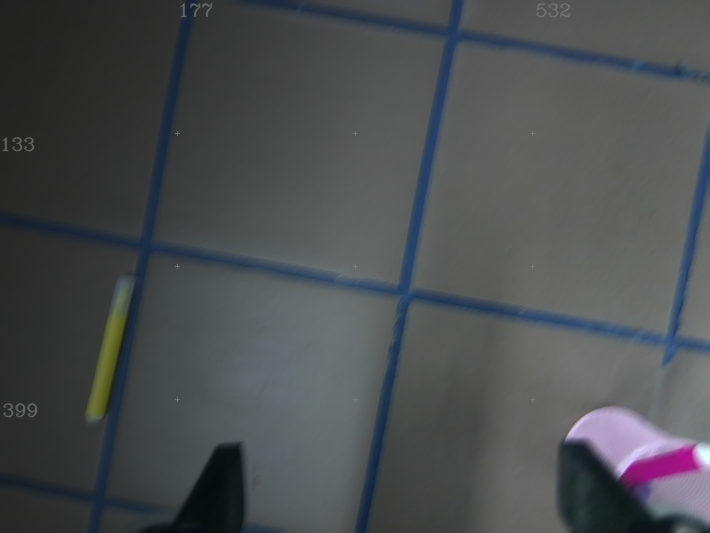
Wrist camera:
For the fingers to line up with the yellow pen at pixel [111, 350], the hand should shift 9.3 inches left.
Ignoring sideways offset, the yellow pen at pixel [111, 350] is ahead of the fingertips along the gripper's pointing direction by 11.6 inches.
